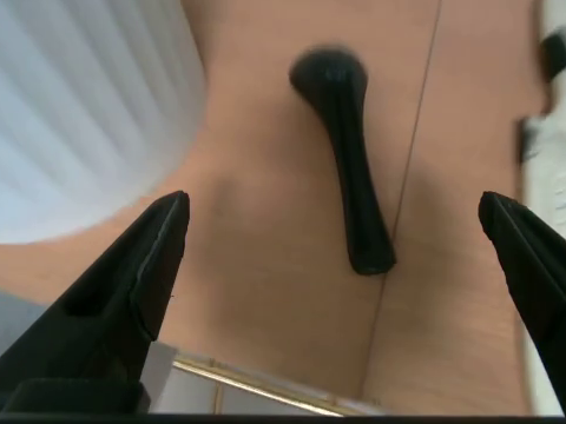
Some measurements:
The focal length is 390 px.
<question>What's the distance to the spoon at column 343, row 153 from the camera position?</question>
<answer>I'd estimate 0.211 metres.</answer>
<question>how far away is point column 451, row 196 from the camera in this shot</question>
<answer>That's 0.215 metres.</answer>
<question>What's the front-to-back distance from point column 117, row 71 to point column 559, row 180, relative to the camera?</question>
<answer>Estimated 0.043 metres.</answer>
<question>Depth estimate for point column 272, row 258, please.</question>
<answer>0.203 metres or so.</answer>
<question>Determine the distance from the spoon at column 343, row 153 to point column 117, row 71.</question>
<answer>I get 0.116 metres.</answer>
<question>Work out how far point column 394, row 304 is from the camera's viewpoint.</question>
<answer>0.189 metres from the camera.</answer>
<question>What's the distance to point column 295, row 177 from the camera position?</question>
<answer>That's 0.224 metres.</answer>
